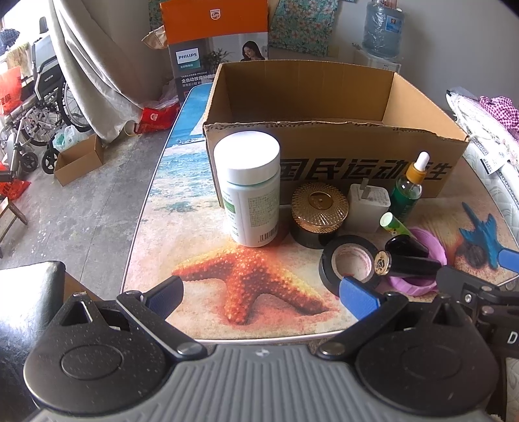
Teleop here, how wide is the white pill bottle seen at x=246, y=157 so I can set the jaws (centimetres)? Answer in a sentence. In reality, the white pill bottle seen at x=246, y=157 is 5.1 centimetres wide.
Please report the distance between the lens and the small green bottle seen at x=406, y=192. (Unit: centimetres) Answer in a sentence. The distance between the lens and the small green bottle seen at x=406, y=192 is 23.7 centimetres.
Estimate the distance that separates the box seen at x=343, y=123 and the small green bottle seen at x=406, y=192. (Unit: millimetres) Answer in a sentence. The real-world distance between the box seen at x=343, y=123 and the small green bottle seen at x=406, y=192 is approximately 110 millimetres.
